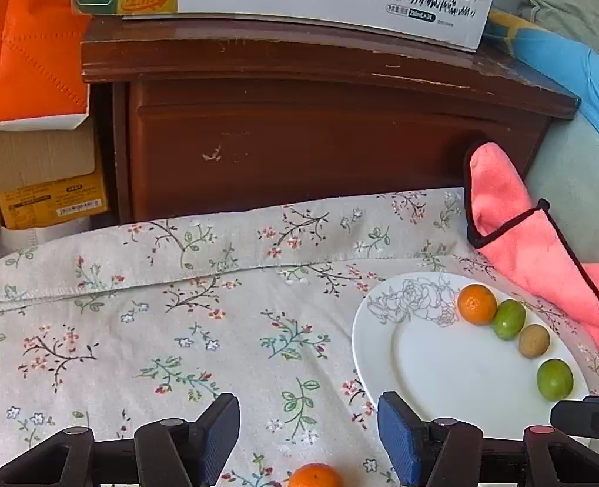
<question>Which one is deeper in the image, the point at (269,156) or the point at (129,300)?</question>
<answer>the point at (269,156)</answer>
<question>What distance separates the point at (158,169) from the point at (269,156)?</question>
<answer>8.9 cm</answer>
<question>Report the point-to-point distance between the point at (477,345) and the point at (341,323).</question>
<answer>11.4 cm</answer>
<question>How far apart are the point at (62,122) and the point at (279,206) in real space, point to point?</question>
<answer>21.3 cm</answer>
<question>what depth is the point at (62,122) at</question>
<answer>34.4 cm</answer>
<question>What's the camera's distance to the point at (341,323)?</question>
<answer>31.8 cm</answer>
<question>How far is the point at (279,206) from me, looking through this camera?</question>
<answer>36.1 cm</answer>
